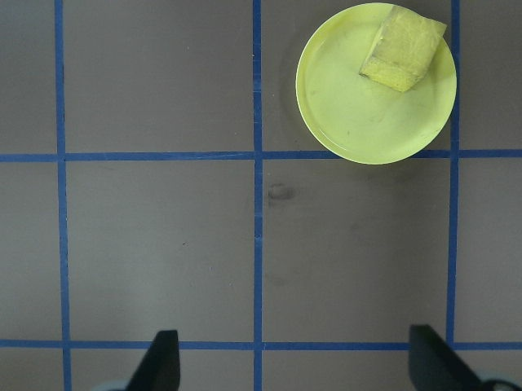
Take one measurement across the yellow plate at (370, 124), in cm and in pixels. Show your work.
True size ≈ 18.5 cm
Edges: (308, 41), (439, 131)
Size in pixels = √((439 − 308)² + (131 − 41)²) = 159 px
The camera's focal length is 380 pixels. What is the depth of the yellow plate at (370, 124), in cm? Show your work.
Distance = focal length × true size / size in pixels = 380 × 18.5 / 159 = 44.2 cm
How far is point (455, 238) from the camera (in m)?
0.460
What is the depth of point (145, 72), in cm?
45.9
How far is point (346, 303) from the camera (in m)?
0.468
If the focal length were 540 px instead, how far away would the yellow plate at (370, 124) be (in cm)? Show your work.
Distance = focal length × true size / size in pixels = 540 × 18.5 / 159 = 62.8 cm
